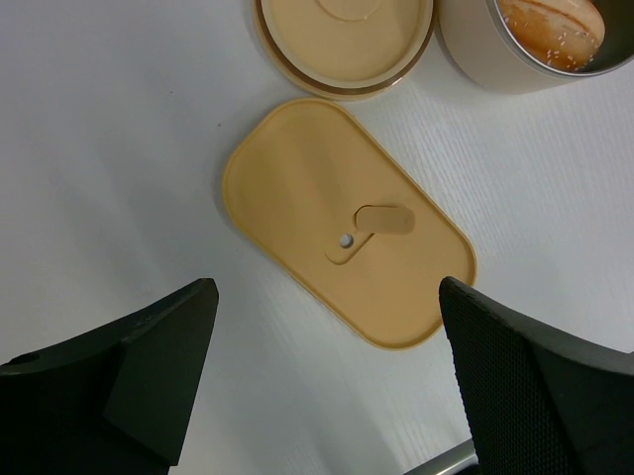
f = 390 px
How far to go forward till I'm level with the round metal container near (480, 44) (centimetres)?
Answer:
14.5 cm.
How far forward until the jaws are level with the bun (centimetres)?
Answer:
13.8 cm.
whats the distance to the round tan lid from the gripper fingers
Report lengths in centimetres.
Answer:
16.3 cm.
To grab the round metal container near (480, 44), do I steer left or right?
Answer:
Right.
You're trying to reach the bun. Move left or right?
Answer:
Right.
